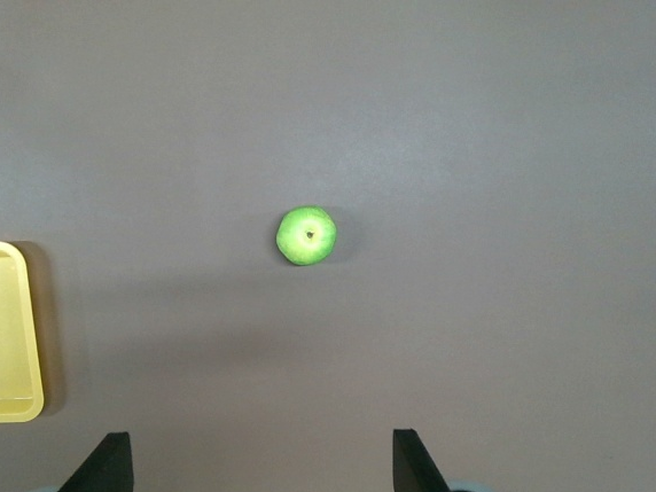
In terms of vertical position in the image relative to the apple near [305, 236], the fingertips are further down.
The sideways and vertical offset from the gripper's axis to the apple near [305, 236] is 3.2 centimetres to the right and 6.4 centimetres up.
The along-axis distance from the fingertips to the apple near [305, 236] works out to 39.6 centimetres.
